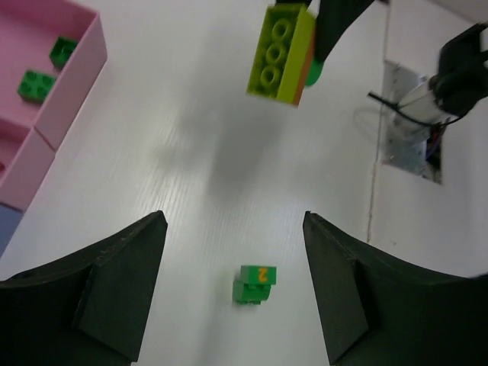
If this image had been mistakenly mirrored left-to-right, on which side of the green lego at <36, 84> would the green brick at <288, 26> appear, left or right?
left

If the robot exchanged the positions of the green brick at <288, 26> and the green lego at <36, 84>, would the green brick at <288, 26> appear on the left or right of the green lego at <36, 84>?
left

Should the photographer's focus distance for the green lego at <36, 84> be set nearer or farther compared with that for the green brick at <288, 26>?
farther

